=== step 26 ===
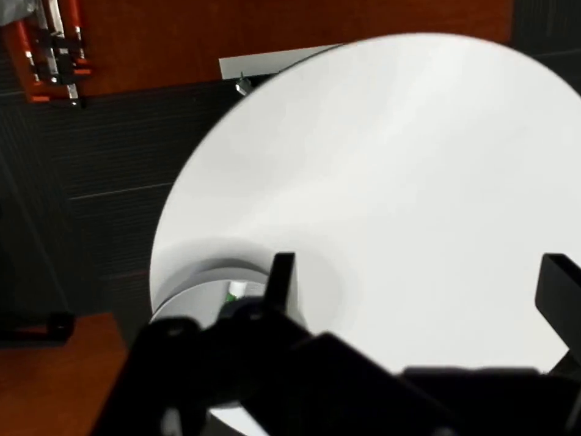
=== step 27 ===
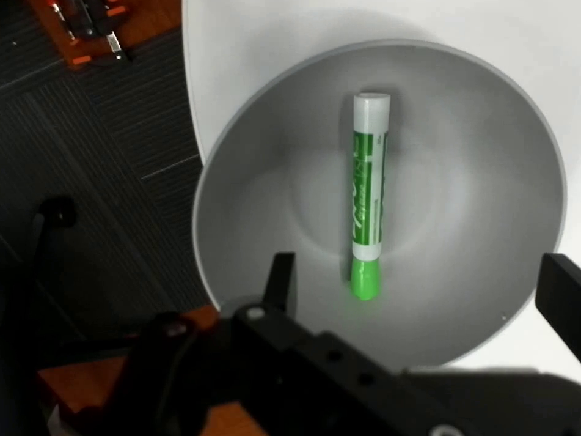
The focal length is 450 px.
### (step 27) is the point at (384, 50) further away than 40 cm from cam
No

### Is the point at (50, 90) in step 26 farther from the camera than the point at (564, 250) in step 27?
Yes

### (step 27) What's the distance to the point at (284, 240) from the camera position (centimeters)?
26.0 cm

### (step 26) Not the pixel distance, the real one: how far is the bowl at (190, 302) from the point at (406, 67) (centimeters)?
34.6 cm

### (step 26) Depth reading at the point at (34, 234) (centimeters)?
125.6 cm

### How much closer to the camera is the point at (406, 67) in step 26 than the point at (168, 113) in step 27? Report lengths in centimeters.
53.8 cm

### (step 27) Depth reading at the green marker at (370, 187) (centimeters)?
23.6 cm

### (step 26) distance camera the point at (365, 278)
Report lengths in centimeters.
54.5 cm

